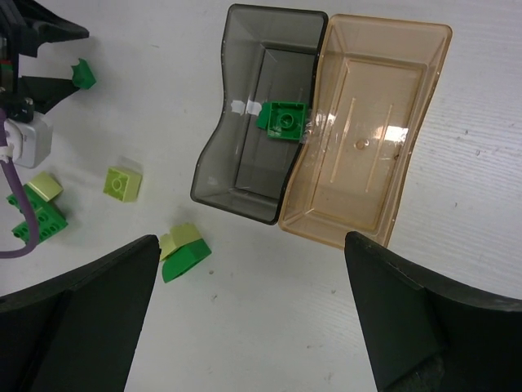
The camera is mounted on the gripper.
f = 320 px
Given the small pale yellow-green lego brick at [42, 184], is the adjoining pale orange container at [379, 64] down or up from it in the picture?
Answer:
up
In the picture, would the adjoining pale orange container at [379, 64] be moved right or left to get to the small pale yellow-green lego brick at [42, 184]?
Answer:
left
